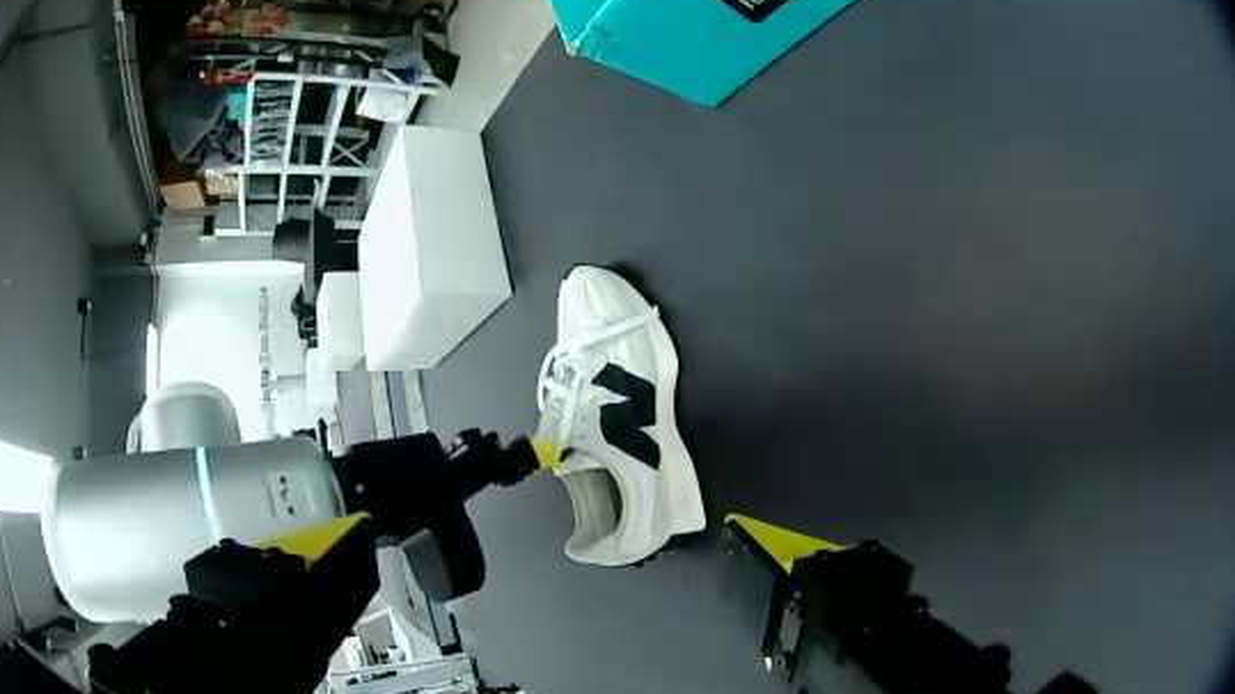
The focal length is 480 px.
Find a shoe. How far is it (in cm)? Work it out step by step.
Location: (610, 369)
Edges: (539, 427), (673, 403)
Span in pixels = √((673 - 539)² + (427 - 403)²) = 136 px
Real span ≈ 12.1 cm
Distance = focal length · real span / span in pixels = 480 · 12.1 / 136 = 42.7 cm
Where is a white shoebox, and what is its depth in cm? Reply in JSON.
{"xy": [431, 255], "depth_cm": 63.4}
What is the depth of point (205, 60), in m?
2.22
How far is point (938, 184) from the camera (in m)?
0.22
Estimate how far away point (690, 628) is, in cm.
41.6
